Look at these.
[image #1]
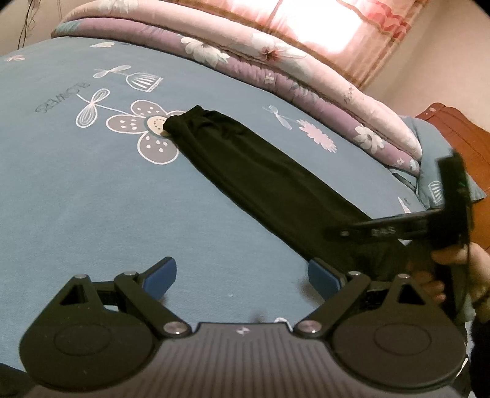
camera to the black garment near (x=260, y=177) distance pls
Approx. 34.6cm.
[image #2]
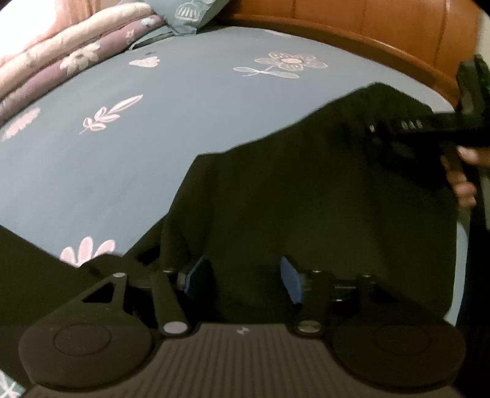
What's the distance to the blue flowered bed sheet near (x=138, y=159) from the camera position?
Approx. 23.6cm.
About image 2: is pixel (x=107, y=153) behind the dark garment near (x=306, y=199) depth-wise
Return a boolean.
True
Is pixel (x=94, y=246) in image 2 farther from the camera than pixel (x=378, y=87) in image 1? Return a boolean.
False
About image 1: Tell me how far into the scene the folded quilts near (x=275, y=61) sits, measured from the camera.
Approx. 67.4cm.
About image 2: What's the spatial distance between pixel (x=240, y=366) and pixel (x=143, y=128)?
Approx. 30.1cm.
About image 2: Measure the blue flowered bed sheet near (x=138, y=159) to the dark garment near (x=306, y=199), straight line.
Approx. 18.6cm.
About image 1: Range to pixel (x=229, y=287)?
Approx. 21.5cm.
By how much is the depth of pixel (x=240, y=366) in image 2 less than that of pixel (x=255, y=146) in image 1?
35.2cm.
